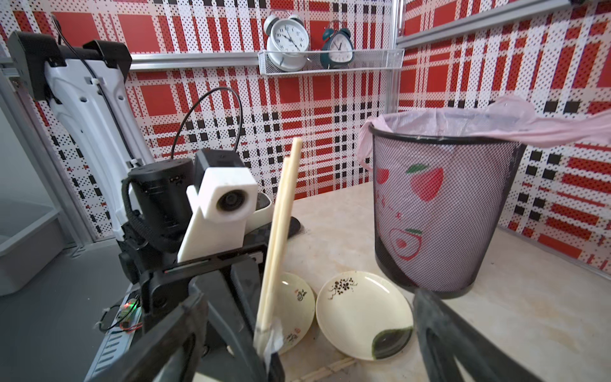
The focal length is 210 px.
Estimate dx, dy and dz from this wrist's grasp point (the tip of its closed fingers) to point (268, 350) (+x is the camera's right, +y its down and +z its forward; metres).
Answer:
(-0.024, 0.039, 0.031)

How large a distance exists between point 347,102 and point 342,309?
639mm

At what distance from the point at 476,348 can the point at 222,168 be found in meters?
0.151

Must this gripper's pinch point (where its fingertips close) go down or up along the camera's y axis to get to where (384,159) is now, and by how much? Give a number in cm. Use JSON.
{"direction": "up", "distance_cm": 9.5}

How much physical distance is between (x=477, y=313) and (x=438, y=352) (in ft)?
1.241

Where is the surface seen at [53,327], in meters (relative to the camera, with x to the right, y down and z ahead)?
(-0.444, 0.227, 0.374)

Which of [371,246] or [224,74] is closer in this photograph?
[371,246]

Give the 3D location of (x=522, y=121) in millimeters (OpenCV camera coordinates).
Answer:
(324, -94, 321)

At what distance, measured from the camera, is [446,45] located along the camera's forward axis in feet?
2.046

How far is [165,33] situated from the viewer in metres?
0.536

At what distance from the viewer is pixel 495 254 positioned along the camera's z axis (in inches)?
18.39

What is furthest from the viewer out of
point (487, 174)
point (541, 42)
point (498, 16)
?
point (498, 16)

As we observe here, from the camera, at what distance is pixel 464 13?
56.4 cm

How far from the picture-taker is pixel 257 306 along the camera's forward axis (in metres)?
0.149

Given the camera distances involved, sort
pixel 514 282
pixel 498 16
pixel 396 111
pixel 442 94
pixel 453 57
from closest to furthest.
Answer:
1. pixel 514 282
2. pixel 498 16
3. pixel 453 57
4. pixel 442 94
5. pixel 396 111

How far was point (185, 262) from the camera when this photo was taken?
0.169m

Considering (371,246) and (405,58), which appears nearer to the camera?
(371,246)

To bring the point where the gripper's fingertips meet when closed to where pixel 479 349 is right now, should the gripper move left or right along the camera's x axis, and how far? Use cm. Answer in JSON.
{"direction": "right", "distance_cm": 5.1}

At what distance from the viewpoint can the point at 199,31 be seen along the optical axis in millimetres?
560

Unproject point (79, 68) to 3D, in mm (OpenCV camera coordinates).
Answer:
(-261, -127, 244)

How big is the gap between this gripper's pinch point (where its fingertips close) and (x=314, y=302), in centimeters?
30.8

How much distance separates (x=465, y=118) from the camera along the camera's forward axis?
42.0 centimetres

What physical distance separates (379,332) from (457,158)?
26.4 centimetres

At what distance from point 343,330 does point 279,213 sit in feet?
1.011

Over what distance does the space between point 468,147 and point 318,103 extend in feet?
1.800

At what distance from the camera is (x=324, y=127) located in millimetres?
777

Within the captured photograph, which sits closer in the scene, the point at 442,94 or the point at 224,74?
the point at 224,74
